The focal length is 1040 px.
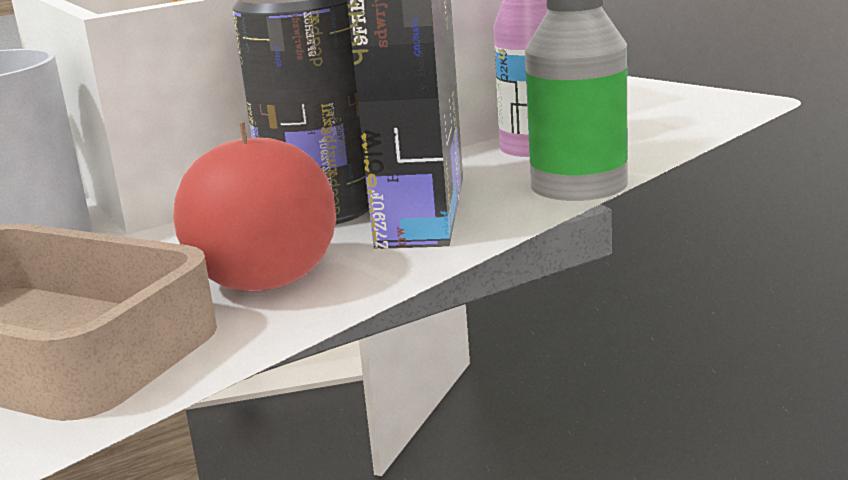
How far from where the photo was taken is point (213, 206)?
18.00 inches

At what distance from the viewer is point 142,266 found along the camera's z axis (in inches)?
18.54

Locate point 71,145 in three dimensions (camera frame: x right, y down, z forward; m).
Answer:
(-0.193, -0.052, 0.567)

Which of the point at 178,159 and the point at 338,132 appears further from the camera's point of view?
the point at 178,159

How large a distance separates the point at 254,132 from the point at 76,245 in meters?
0.119

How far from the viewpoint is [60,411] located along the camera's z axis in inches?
15.60

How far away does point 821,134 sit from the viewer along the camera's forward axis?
10.692 feet

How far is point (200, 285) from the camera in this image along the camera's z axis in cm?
44.3

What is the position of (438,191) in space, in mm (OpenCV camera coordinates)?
(7, -24, 516)

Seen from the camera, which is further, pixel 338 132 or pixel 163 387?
pixel 338 132

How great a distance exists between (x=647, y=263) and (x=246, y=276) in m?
2.086

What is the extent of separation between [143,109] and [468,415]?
1.416m

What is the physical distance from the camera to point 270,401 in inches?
79.08

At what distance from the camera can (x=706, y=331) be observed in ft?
6.987

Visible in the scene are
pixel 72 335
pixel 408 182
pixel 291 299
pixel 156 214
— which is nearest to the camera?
pixel 72 335

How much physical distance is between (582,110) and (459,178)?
0.085 meters

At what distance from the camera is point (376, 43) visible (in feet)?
1.609
